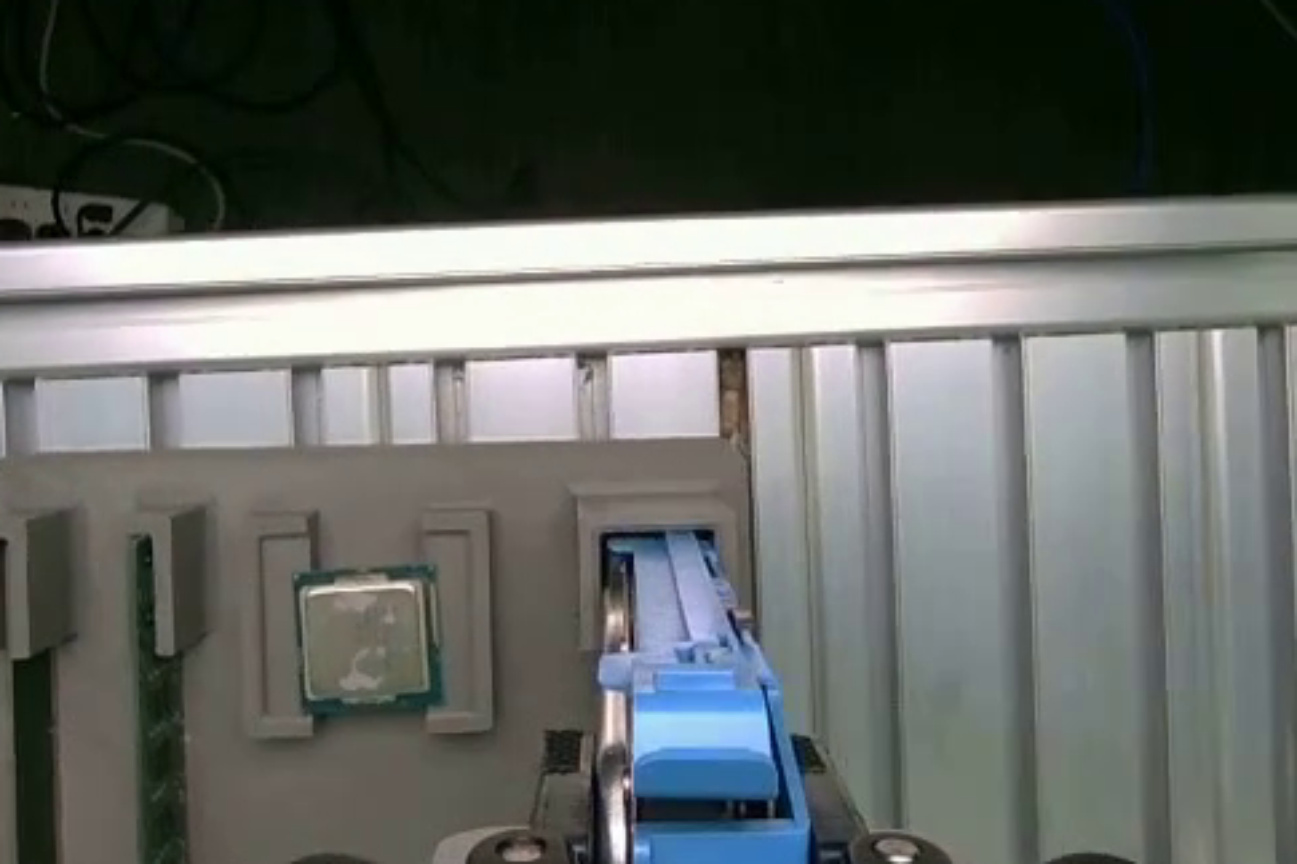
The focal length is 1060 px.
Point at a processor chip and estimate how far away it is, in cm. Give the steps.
Pixel: (370, 629)
Opposite edges: (301, 644), (435, 637)
Size in the image = √((435 - 301)² + (644 - 637)²) = 134 px
Actual size ≈ 3.5 cm
Depth = focal length × actual size / size in the image = 1060 × 3.5 / 134 = 27.7 cm
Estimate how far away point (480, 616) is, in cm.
27.8
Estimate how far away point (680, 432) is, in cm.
29.9
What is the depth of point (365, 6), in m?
1.108
